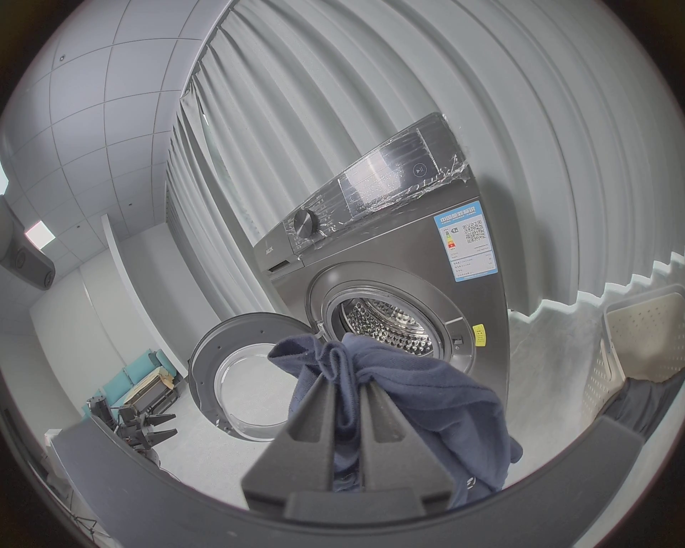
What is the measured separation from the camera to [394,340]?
692 millimetres

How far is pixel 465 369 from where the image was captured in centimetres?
33.3

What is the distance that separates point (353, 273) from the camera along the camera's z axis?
0.386m

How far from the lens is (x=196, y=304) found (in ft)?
9.766

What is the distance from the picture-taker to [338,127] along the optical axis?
0.745 meters

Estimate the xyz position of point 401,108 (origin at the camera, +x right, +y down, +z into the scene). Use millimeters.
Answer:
(236, -674, 578)

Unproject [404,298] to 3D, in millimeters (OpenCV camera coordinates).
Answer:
(119, 48, 349)

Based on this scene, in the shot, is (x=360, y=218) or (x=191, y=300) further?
(x=191, y=300)

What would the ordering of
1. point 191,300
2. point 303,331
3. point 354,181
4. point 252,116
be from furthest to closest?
point 191,300 > point 252,116 > point 303,331 > point 354,181

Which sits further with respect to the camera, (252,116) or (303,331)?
(252,116)

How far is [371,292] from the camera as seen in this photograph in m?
0.378

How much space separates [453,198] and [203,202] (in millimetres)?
2235

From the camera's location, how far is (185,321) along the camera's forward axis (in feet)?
9.074

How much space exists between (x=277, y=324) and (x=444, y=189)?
493mm

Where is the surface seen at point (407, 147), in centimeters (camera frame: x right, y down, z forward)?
(8.8, -17.1, 21.4)

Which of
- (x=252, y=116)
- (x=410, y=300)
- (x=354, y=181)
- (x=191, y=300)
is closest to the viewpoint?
(x=354, y=181)

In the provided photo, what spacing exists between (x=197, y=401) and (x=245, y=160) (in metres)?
1.386

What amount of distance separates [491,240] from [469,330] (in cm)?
17.2

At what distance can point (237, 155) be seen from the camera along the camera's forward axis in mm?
1098

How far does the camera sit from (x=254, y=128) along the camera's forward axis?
92.7 centimetres

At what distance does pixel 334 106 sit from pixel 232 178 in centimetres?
97.8

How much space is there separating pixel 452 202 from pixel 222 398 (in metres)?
0.701
